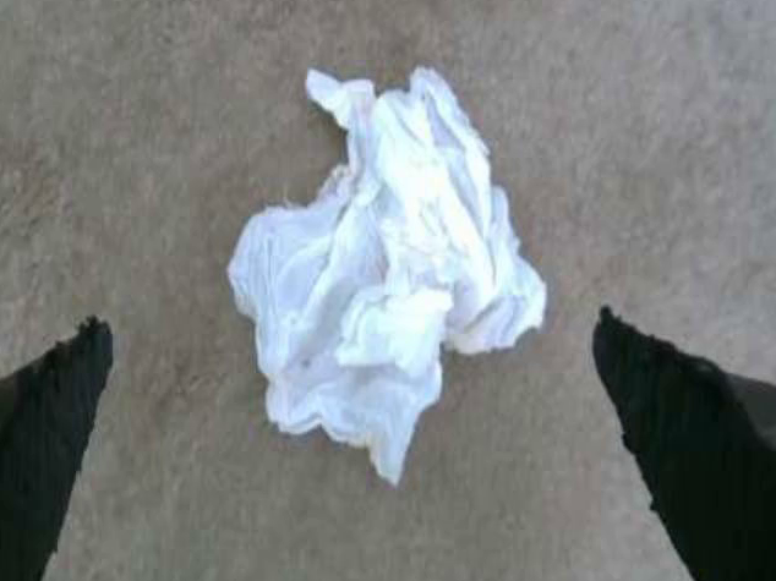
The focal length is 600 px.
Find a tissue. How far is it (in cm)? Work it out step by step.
Pixel: (388, 272)
Opposite edges: (258, 212), (536, 328)
Apparent span = sqrt((536 - 258)**2 + (328 - 212)**2) = 301 px
True span ~ 9.9 cm
Depth = focal length * true span / apparent span = 600 * 9.9 / 301 = 19.7 cm
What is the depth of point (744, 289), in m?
0.209
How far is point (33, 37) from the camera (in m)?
0.228
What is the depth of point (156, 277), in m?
0.223
